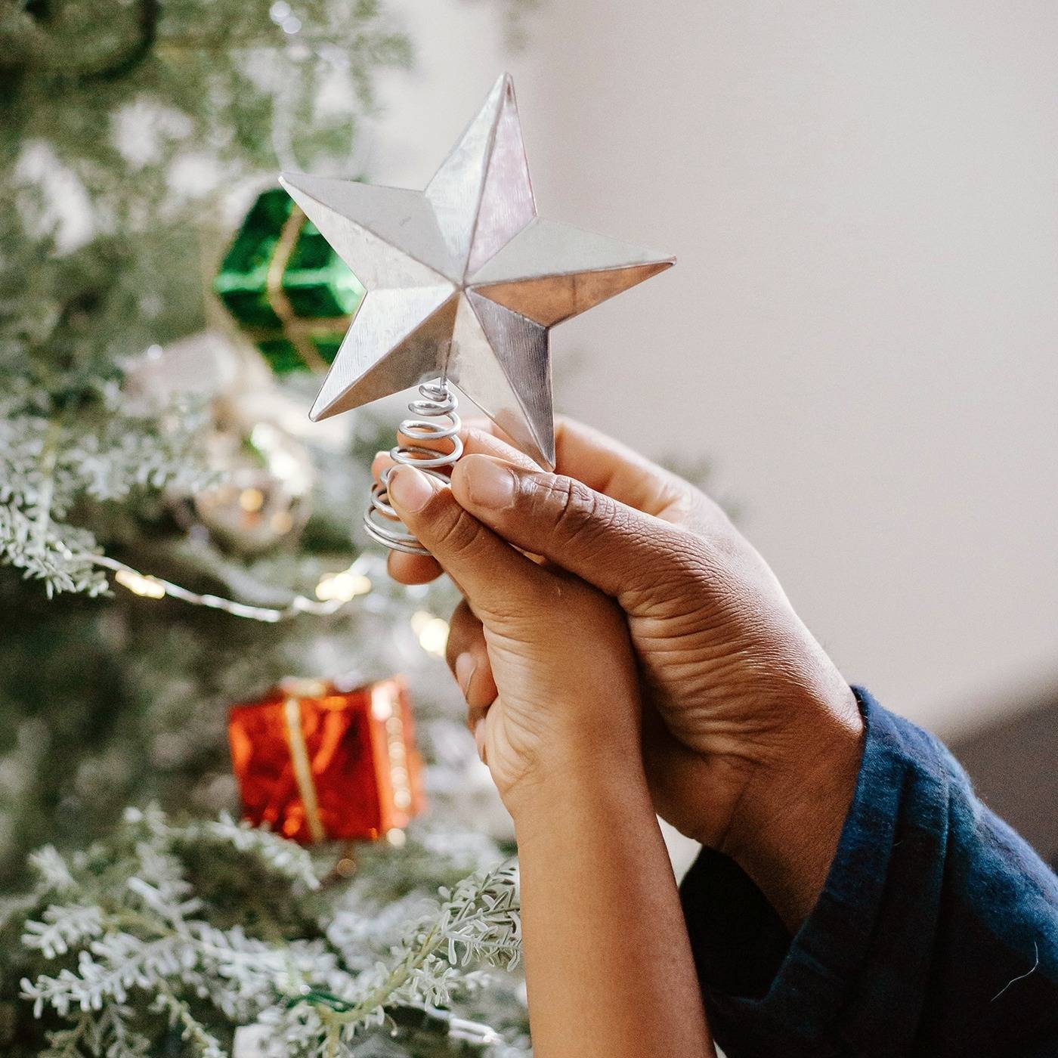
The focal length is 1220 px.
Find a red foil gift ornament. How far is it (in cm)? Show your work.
Pixel: (327, 761)
Edge pixels: (232, 750), (420, 769)
Size in pixels = sqrt((420 - 232)^2 + (769 - 750)^2) = 189 px
Real size: about 6.8 cm
Distance from the camera = focal length * real size / size in pixels = 1220 * 6.8 / 189 = 43.9 cm
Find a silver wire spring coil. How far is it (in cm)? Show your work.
Pixel: (417, 458)
Edge pixels: (383, 542), (447, 380)
Size in pixels = sqrt((447 - 383)^2 + (542 - 380)^2) = 174 px
Real size: about 4.9 cm
Distance from the camera = focal length * real size / size in pixels = 1220 * 4.9 / 174 = 34.4 cm
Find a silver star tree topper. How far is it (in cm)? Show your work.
Pixel: (463, 280)
Edge pixels: (286, 172), (549, 347)
Size in pixels = sqrt((549 - 286)^2 + (347 - 172)^2) = 316 px
Real size: about 8.2 cm
Distance from the camera = focal length * real size / size in pixels = 1220 * 8.2 / 316 = 31.7 cm
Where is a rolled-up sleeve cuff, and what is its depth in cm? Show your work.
Pixel: (830, 935)
Edge pixels: (722, 1037), (923, 735)
Size in pixels = sqrt((923 - 722)^2 + (1037 - 735)^2) = 363 px
Real size: about 9.9 cm
Distance from the camera = focal length * real size / size in pixels = 1220 * 9.9 / 363 = 33.3 cm
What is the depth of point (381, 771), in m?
0.436
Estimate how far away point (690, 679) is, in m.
0.346
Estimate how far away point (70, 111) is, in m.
0.442
